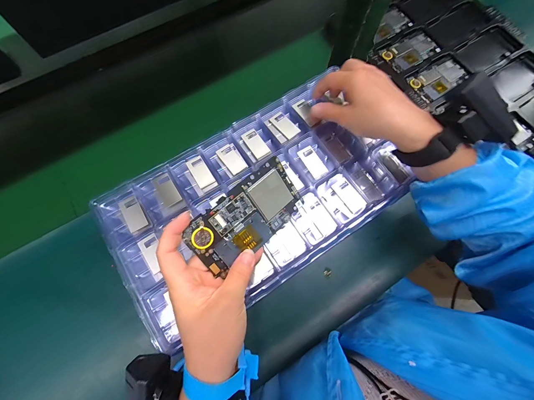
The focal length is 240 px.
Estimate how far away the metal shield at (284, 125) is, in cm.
33.7
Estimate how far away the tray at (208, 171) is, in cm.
30.7
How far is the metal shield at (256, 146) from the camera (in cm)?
32.9
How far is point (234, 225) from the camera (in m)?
0.24
